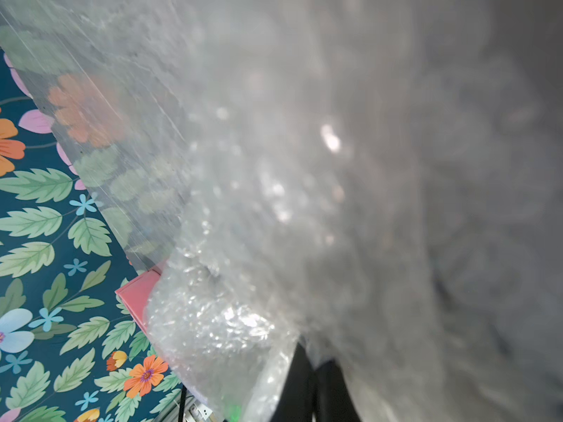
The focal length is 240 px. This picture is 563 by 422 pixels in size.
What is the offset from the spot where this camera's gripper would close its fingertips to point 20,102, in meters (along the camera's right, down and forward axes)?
(-0.352, -0.183, 0.248)

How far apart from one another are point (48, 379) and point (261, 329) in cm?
57.1

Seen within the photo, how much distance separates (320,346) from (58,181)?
1.575 feet

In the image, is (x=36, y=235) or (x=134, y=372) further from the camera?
(x=134, y=372)

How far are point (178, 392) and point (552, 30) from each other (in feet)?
2.799

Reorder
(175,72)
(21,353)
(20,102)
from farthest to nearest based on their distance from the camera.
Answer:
1. (21,353)
2. (20,102)
3. (175,72)

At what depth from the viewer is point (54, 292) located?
42.8 centimetres

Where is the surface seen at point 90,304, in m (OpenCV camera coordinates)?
(-0.349, 0.160, 0.470)

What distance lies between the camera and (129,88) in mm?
119

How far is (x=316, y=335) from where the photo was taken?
0.278ft

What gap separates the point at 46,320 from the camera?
1.412 feet

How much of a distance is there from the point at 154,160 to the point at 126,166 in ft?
0.179

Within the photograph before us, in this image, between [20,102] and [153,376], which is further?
[153,376]

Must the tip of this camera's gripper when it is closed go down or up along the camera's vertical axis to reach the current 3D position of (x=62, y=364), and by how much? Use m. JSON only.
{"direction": "down", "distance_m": 0.207}

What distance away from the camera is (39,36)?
0.571ft

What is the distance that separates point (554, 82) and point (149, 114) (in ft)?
0.442

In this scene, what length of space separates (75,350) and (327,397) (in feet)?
1.965

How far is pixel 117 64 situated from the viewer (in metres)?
0.116

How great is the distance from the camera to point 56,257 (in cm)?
41.7

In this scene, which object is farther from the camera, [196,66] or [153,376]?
[153,376]

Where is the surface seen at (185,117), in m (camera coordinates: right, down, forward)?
(-0.038, -0.035, 0.099)

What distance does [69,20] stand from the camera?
131 millimetres

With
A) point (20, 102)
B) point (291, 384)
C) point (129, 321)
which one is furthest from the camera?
point (129, 321)

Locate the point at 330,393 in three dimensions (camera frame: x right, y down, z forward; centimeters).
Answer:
(1.3, 4.5, 6.3)

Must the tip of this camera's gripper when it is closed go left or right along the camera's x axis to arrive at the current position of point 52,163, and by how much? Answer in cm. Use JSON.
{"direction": "left", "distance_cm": 34.8}

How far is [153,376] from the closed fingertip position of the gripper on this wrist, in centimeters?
67.6

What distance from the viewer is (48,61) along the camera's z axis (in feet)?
0.606
